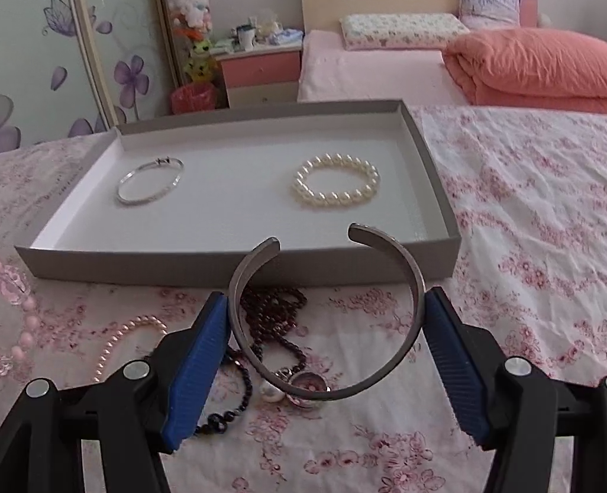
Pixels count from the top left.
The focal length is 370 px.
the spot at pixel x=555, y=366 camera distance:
15.7 cm
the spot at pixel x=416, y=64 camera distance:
135.4 cm
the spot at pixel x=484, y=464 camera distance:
13.1 cm
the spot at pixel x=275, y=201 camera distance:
28.5 cm
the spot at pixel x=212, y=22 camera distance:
188.0 cm
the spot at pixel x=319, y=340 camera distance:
19.6 cm
